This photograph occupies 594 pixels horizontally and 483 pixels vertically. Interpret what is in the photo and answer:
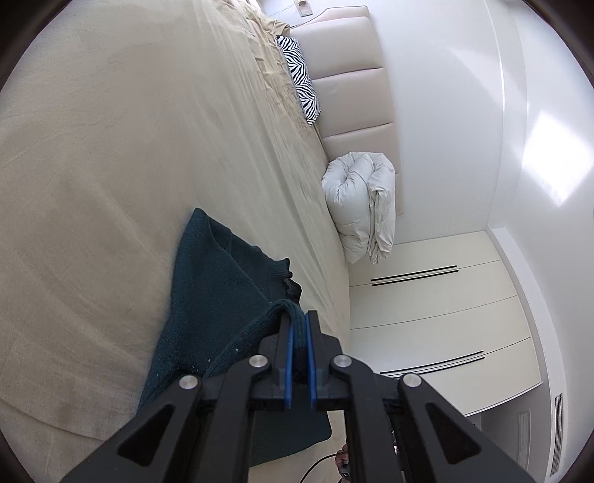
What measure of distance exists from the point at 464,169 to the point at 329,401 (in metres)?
2.423

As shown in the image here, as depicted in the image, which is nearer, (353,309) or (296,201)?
(296,201)

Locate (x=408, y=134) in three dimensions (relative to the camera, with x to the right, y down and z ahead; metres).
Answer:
(0.926, -1.017, 1.531)

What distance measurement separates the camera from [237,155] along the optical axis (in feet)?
1.036

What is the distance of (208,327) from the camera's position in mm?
197

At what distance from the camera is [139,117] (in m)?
0.131

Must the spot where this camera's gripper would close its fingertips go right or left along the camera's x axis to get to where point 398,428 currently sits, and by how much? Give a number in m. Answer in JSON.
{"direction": "right", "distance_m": 0.035}

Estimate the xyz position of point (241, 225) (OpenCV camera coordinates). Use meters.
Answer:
(-0.076, -0.043, 0.302)

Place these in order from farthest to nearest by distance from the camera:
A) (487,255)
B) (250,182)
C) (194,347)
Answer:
(487,255)
(250,182)
(194,347)

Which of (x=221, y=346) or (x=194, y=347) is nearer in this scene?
(x=194, y=347)

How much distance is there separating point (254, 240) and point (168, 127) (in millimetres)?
202

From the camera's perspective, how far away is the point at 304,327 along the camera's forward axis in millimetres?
107

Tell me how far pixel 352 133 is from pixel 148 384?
1.793 meters

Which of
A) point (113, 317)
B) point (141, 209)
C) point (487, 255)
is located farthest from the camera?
point (487, 255)

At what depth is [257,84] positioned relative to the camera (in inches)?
17.31

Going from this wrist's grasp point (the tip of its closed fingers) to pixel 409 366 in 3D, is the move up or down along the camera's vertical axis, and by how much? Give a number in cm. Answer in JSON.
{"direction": "down", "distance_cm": 90.1}

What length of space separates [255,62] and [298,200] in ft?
1.430

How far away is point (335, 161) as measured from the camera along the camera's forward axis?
4.951ft

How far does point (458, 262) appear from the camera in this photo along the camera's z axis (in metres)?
2.030

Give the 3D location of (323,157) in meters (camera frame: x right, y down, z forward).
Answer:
(0.182, -0.678, 1.445)

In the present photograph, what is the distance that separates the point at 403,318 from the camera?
1904mm

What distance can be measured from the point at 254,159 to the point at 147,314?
1.063ft

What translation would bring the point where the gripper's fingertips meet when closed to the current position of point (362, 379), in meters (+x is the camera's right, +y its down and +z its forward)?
(0.022, 0.007, -0.064)

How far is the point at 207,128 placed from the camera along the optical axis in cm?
24.0

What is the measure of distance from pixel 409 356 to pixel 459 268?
43.52 inches

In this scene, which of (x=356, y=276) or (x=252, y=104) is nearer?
(x=252, y=104)

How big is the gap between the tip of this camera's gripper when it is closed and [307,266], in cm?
48.7
